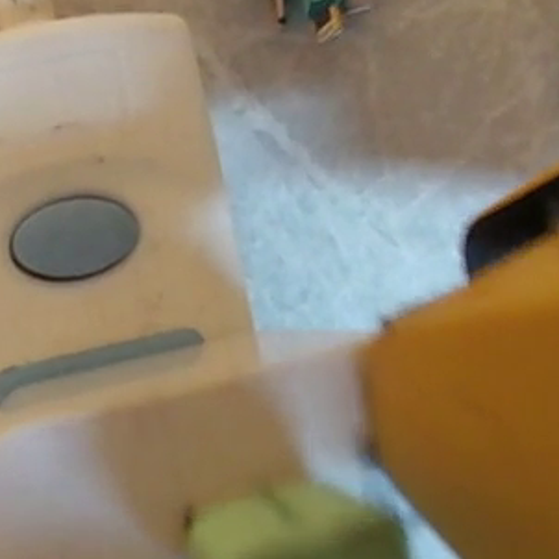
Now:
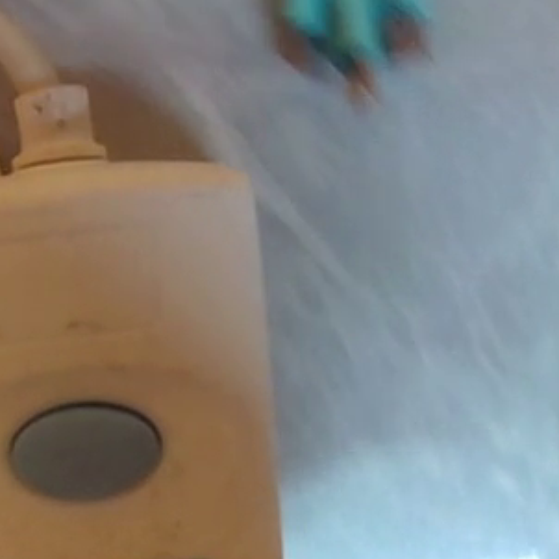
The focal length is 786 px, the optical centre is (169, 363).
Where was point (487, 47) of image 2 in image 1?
[427, 1]
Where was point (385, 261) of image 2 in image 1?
[362, 170]
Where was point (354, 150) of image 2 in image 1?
[328, 83]
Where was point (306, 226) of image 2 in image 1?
[295, 144]
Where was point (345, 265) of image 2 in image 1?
[329, 174]
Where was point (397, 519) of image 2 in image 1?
hidden
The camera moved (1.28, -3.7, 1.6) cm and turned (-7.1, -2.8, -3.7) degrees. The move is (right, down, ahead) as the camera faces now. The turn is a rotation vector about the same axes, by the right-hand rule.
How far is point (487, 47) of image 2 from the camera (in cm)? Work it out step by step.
Match in image 1: (427, 1)
Lens distortion: too large to triangulate
Estimated depth ≈ 12.0 cm
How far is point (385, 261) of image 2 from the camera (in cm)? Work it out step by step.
Match in image 1: (362, 170)
Lens distortion: too large to triangulate
Estimated depth ≈ 12.6 cm
